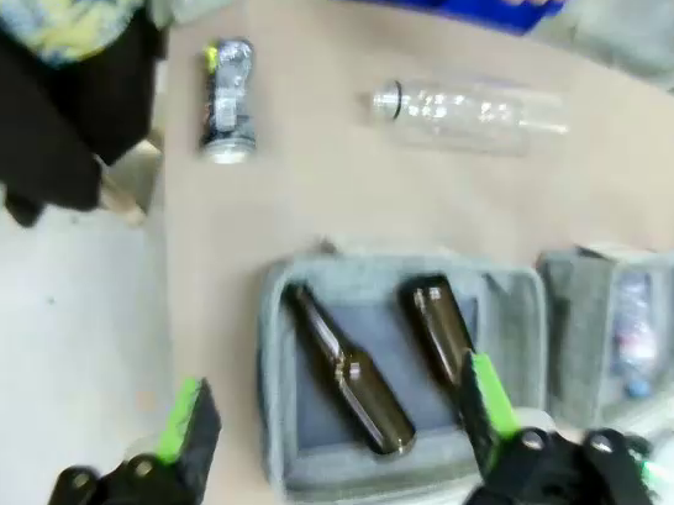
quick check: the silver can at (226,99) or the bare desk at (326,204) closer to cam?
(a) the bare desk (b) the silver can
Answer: (b)
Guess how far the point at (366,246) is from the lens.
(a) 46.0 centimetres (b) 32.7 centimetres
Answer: (a)
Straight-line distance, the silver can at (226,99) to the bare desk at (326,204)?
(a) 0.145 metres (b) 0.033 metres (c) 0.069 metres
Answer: (a)
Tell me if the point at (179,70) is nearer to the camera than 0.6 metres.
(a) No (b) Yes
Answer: (b)
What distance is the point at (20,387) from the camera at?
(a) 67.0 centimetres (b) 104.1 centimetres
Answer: (b)
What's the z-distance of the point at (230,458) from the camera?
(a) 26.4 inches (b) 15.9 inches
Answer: (b)
